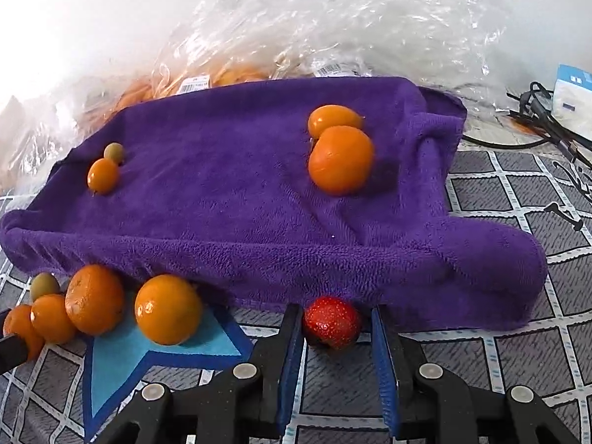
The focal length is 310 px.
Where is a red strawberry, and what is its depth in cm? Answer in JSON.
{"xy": [333, 323], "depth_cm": 10.6}
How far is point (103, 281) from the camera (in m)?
0.13
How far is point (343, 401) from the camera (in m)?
0.11
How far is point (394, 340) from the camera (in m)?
0.09
